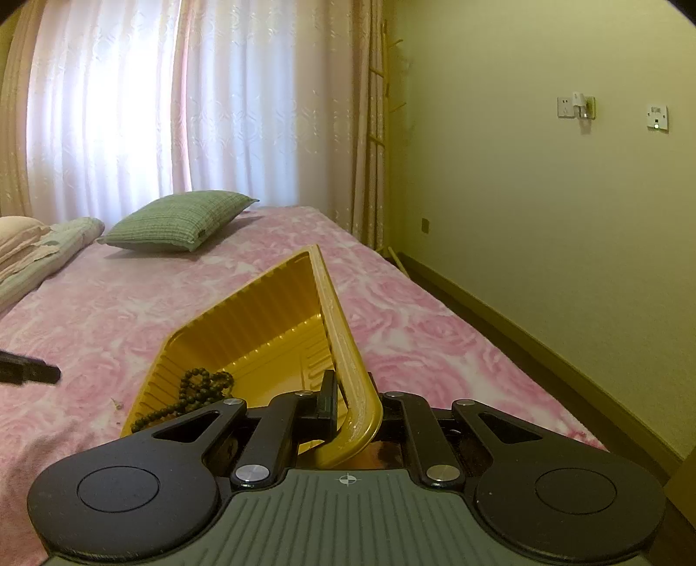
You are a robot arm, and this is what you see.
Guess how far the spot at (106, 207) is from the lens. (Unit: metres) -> 1.516 metres
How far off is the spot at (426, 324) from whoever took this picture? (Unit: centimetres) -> 42.8 centimetres
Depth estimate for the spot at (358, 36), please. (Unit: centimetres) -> 153.2 centimetres
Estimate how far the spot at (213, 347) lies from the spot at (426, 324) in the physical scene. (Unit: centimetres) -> 27.1 centimetres
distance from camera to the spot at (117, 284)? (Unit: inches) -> 25.1 inches
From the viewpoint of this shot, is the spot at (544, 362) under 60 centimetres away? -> no
